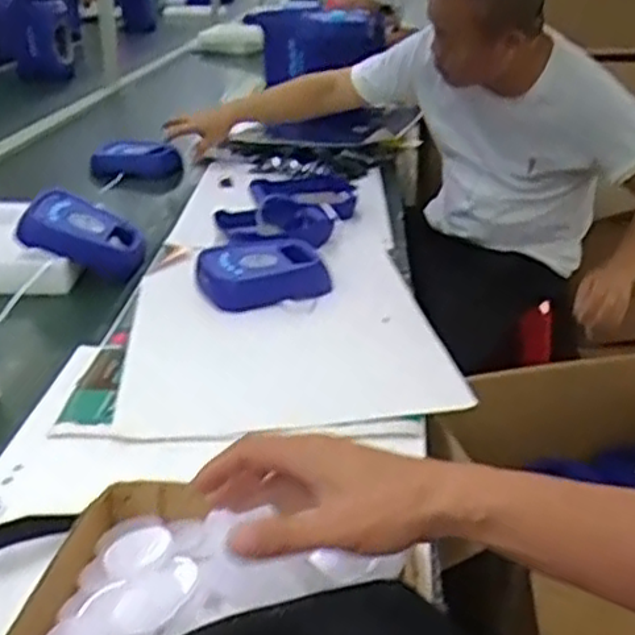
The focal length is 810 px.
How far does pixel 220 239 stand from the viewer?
4.002 ft

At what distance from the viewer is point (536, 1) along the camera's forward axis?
1.322 metres

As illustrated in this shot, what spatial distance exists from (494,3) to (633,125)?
0.318 metres

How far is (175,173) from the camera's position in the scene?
1.720m

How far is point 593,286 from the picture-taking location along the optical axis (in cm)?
130.2

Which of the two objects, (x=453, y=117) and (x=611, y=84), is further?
(x=453, y=117)

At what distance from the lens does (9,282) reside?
1109 mm

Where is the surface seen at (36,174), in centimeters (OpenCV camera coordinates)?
(-71.3, -36.2, 211.3)

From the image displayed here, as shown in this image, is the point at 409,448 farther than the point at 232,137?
No

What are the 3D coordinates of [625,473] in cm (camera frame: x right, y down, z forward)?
(53.1, 26.9, 137.3)

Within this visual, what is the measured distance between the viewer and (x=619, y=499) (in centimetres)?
45.7

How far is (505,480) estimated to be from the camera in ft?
1.565

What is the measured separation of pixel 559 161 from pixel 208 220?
2.014 ft

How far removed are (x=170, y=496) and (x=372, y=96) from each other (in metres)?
1.130

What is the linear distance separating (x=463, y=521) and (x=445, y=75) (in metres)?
1.054

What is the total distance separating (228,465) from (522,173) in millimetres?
1087

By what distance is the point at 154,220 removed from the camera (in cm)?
167.9

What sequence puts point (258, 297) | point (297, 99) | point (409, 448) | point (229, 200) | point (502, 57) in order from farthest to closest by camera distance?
point (297, 99) > point (229, 200) > point (502, 57) > point (258, 297) > point (409, 448)

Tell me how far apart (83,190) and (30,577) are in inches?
66.17

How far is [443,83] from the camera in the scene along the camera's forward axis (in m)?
1.415

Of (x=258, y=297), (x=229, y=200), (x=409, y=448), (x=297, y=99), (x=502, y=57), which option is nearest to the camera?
(x=409, y=448)

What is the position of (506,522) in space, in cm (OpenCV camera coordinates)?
(11.1, 12.0, 46.9)
